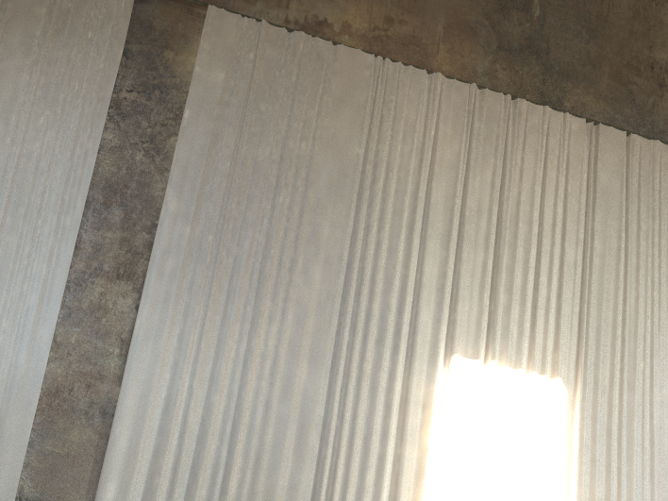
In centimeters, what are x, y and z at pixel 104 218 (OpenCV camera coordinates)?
(-294, -40, 1069)

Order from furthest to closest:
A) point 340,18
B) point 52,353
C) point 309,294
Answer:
point 340,18 > point 309,294 > point 52,353

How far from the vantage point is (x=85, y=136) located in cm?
1083

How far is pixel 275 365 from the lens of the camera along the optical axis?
34.3 ft

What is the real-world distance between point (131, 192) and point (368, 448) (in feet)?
14.8

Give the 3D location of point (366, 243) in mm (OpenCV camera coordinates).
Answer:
(444, -80, 11413)

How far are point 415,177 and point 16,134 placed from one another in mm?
5349

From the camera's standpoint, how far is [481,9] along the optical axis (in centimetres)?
1362

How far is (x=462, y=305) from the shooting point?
452 inches

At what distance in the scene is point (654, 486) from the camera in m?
11.4

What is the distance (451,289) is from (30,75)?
6.21 m

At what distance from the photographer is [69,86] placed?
11.0 meters

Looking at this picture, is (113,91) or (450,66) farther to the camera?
(450,66)

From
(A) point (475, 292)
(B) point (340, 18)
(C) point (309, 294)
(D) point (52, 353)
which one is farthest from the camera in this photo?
(B) point (340, 18)

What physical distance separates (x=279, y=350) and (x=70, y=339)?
8.48ft

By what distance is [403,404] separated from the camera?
425 inches

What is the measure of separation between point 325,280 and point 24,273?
12.4 feet

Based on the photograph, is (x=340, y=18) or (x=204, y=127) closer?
(x=204, y=127)

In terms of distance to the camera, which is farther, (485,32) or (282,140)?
(485,32)

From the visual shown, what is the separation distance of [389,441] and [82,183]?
200 inches

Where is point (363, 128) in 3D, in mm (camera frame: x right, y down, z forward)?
(418, -1696, 12038)

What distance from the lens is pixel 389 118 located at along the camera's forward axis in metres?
12.2

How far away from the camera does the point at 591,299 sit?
12.1 metres
